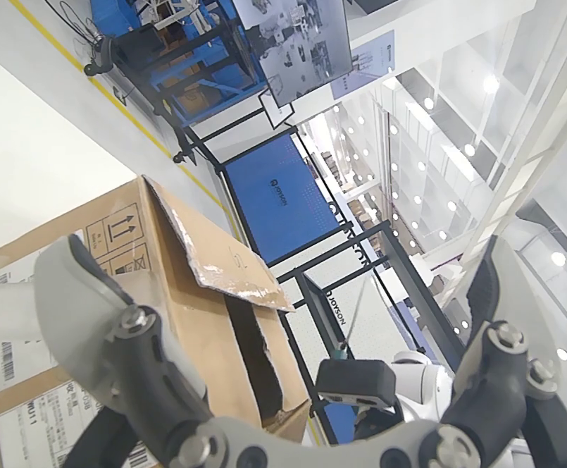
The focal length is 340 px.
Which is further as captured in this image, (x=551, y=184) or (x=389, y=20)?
(x=551, y=184)

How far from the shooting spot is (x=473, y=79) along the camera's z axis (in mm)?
6609

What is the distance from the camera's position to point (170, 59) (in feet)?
8.73

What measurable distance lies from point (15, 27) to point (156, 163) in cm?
112.2

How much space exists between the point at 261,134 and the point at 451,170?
5393 millimetres

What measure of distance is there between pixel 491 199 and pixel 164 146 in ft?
25.01

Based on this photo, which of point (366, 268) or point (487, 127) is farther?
point (487, 127)

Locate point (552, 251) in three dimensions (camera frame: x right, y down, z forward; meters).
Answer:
(6.983, 0.466, 7.871)

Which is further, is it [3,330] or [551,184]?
[551,184]

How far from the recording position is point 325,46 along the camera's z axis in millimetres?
2842

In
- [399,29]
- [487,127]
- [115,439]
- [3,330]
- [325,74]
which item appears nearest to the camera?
[115,439]

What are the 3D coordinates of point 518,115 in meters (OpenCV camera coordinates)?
(5.041, -2.567, 6.559)

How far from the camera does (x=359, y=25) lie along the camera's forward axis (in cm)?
350.5

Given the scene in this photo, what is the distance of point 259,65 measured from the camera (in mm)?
2782

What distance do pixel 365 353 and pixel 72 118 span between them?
9.264 ft

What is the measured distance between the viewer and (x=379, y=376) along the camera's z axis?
279 mm

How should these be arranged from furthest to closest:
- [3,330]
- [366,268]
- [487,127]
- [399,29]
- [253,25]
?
[487,127] → [399,29] → [253,25] → [366,268] → [3,330]

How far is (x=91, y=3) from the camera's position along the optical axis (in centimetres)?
293.9

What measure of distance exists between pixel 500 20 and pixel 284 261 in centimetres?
421.5

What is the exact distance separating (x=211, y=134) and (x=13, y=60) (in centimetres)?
207.0

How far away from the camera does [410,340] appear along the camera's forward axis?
3.01 meters

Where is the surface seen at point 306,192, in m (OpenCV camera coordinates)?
(0.265, -0.467, 3.837)

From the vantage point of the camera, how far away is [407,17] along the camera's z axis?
11.310 feet
